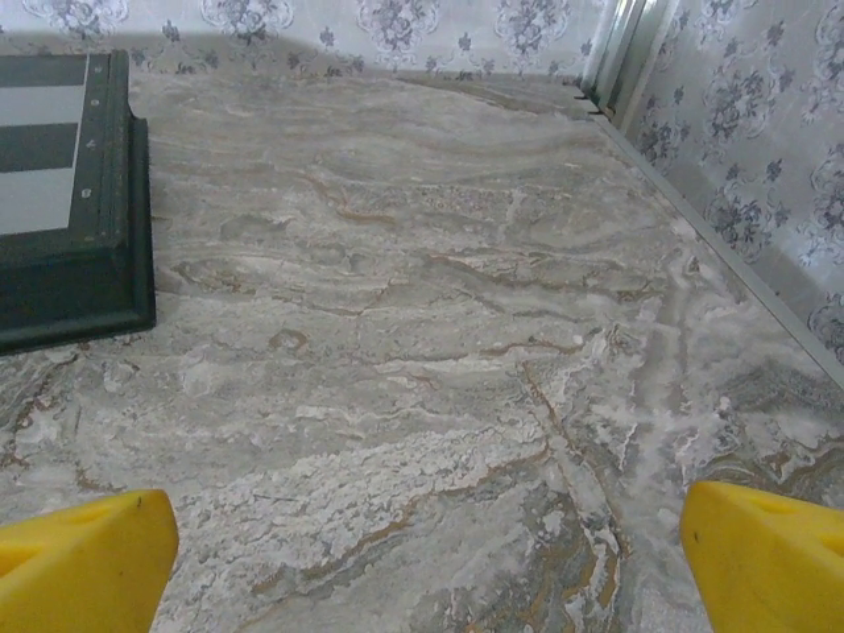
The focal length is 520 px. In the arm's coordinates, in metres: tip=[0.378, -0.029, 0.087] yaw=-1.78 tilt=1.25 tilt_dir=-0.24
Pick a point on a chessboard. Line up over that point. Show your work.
Chessboard: at (74, 145)
Going straight down, the gripper lands at: (405, 628)
Offset right in the image: about -0.147 m
Offset up in the image: about 0.165 m
Image right, in the arm's axes = (cos(yaw), sin(yaw)) = (cos(-1.78), sin(-1.78)) = (-0.208, -0.978)
Image up, in the arm's axes = (-sin(yaw), cos(yaw)) = (0.978, -0.208)
Move = offset right * image right + offset up * image up = -0.147 * (-0.208, -0.978) + 0.165 * (0.978, -0.208) = (0.192, 0.109) m
Target = tip + move = (0.378, -0.029) + (0.192, 0.109) = (0.570, 0.080) m
Distance to move = sqrt(0.192^2 + 0.109^2) = 0.221 m
Lined up before moving (within 0.02 m)? 0.221 >= 0.02, so no
